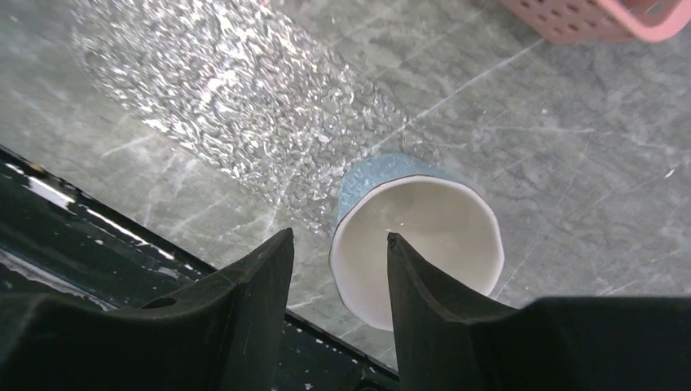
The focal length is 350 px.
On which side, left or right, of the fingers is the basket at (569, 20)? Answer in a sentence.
Aligning the TCP with the basket at (569, 20) requires a shift to the right.
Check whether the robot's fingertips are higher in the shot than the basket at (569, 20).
No.
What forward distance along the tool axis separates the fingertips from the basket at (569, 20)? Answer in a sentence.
The forward distance from the fingertips along the gripper's pointing direction to the basket at (569, 20) is 13.6 centimeters.
